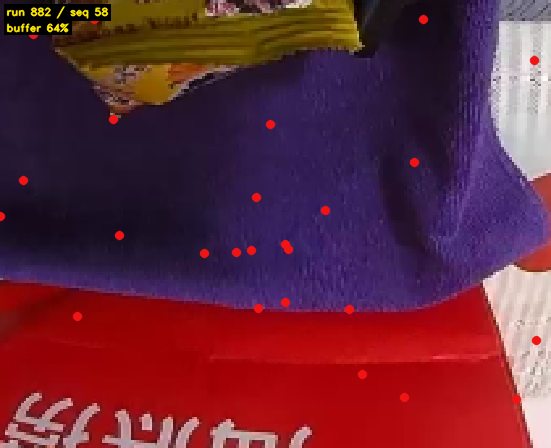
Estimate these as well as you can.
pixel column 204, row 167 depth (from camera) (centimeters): 16.9
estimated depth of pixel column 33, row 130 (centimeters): 17.0
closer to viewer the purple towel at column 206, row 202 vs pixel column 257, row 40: pixel column 257, row 40
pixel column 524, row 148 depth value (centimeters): 16.5
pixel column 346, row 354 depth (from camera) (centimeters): 16.4
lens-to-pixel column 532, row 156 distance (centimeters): 16.7
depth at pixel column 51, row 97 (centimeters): 16.2
